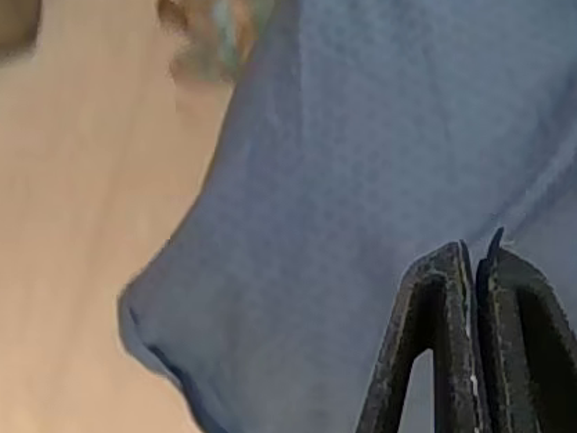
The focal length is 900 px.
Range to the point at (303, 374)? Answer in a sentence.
Its depth is about 40.3 centimetres.
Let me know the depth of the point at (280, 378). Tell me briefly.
41.9 centimetres.
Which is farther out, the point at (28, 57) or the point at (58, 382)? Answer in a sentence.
I think the point at (28, 57).
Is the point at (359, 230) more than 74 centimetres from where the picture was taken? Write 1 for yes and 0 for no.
0
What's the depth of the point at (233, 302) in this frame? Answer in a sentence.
It's about 40.2 centimetres away.
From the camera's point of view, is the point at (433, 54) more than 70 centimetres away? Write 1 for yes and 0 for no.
0
